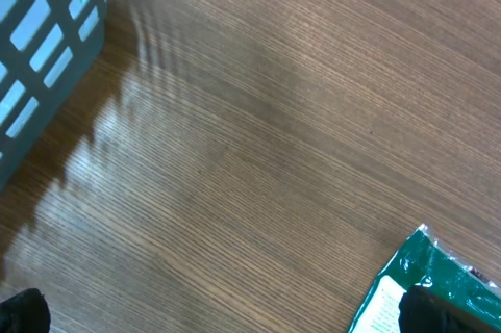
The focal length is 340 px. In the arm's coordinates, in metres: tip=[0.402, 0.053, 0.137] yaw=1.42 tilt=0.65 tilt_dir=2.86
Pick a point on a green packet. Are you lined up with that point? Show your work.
Green packet: at (424, 265)
Going straight down, the gripper lands at: (202, 273)
Error right in the image ~ 0.164 m
Error up in the image ~ 0.007 m
Image right, in the arm's axes = (cos(yaw), sin(yaw)) = (cos(1.42), sin(1.42)) = (0.150, 0.989)
Image up, in the arm's axes = (-sin(yaw), cos(yaw)) = (-0.989, 0.150)
Move = error right * image right + error up * image up = 0.164 * (0.150, 0.989) + 0.007 * (-0.989, 0.150) = (0.018, 0.163) m
Target = tip + move = (0.402, 0.053) + (0.018, 0.163) = (0.420, 0.216) m
Distance to move = sqrt(0.018**2 + 0.163**2) = 0.164 m
Lined up (within 0.02 m)? 0.164 >= 0.02, so no
